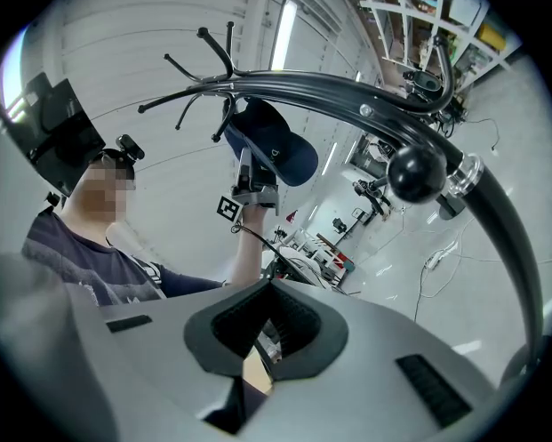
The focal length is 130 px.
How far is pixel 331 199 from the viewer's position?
18.336ft

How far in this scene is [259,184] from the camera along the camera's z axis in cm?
32.1

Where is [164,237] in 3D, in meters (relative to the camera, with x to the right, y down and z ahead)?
(-1.840, 0.279, 1.825)

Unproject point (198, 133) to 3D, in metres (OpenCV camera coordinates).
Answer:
(-0.938, -1.051, 1.309)

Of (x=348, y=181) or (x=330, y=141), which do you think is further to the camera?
(x=348, y=181)

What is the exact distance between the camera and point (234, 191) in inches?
11.59

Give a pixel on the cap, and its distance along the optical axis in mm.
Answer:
[275,148], 290 mm

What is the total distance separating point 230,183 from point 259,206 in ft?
7.126

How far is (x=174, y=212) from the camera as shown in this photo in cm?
174.3

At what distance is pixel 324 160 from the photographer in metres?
4.481

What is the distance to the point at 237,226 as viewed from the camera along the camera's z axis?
0.337 metres

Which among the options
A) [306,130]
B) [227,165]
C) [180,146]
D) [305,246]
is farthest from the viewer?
[305,246]

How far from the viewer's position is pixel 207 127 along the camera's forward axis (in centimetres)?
133.4

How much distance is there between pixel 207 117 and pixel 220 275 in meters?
4.097

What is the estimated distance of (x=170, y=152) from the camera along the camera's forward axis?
1.205 meters

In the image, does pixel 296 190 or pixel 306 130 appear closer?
pixel 306 130

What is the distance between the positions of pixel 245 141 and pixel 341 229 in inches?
234.76

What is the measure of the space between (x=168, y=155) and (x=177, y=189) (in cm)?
51.0
